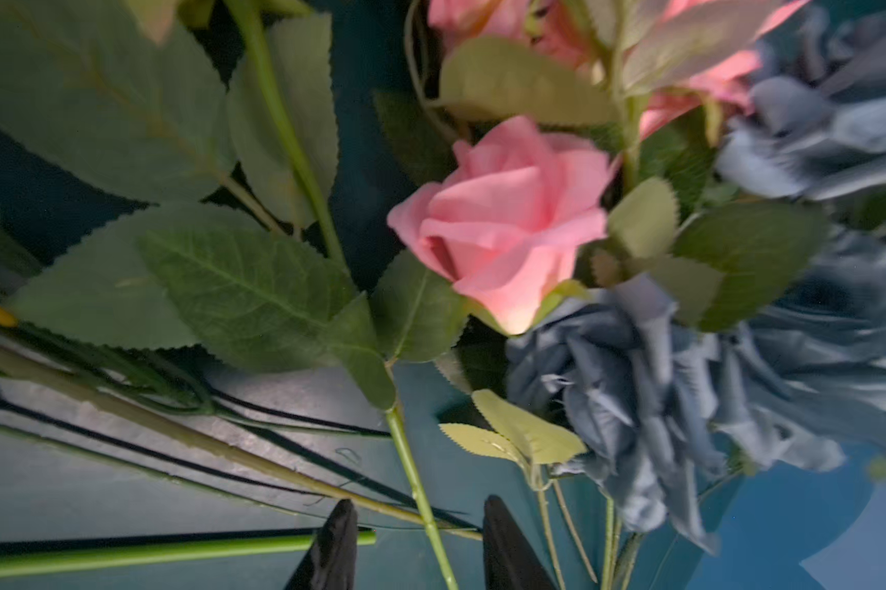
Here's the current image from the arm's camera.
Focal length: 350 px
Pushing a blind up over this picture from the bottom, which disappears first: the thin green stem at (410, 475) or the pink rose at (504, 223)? The thin green stem
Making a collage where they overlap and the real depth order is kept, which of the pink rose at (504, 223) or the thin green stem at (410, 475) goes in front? The pink rose
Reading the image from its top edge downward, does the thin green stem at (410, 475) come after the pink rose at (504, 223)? Yes
